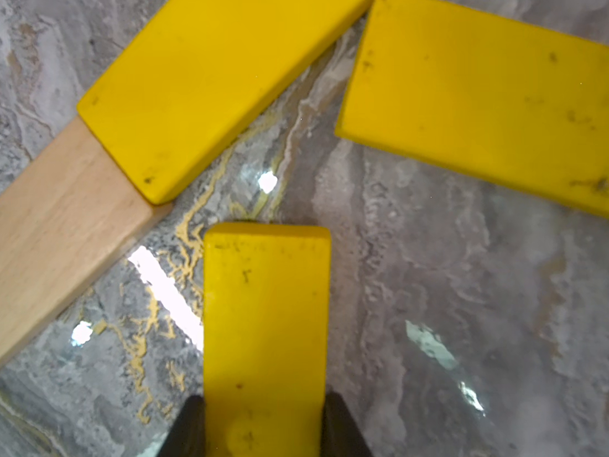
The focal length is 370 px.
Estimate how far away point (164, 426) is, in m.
0.11
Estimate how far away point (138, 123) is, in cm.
8.7
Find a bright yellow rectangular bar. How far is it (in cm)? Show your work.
Pixel: (264, 263)
Edges: (204, 382), (324, 384)
Size in pixels = √((324 - 204)² + (384 - 382)²) = 120 px
Real size ≈ 2.9 cm
Distance from the camera = focal length · real size / size in pixels = 370 · 2.9 / 120 = 8.9 cm
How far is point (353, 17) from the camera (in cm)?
8.3
